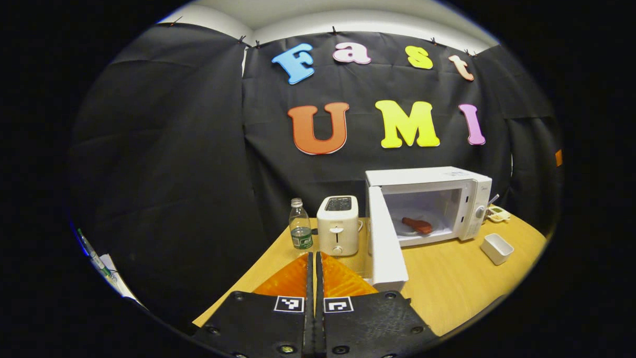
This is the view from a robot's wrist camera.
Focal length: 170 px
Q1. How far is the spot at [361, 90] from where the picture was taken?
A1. about 73.9 cm

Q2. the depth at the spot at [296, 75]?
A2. about 75.2 cm

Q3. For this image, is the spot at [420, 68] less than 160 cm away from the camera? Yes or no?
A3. yes

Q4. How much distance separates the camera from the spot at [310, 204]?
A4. about 82.0 cm

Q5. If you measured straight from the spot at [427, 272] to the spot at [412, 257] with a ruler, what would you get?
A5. about 8.2 cm

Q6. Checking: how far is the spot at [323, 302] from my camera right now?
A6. about 6.6 cm

